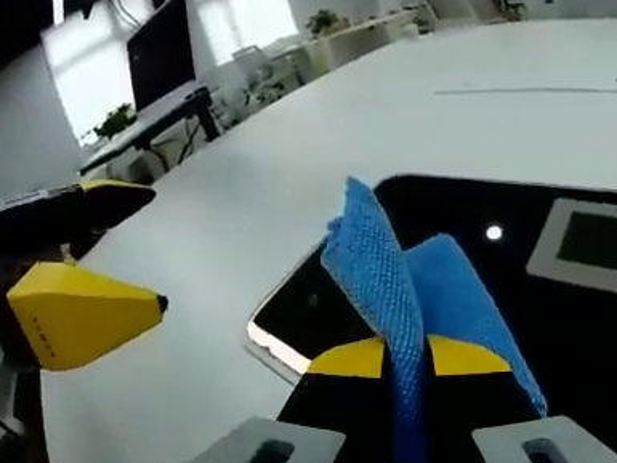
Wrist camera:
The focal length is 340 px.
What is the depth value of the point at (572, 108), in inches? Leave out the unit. 9
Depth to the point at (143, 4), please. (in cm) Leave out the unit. 321
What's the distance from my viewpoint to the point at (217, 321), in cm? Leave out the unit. 21
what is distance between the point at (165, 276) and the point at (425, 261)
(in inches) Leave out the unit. 9
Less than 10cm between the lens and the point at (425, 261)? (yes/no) no
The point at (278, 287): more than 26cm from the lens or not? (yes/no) no
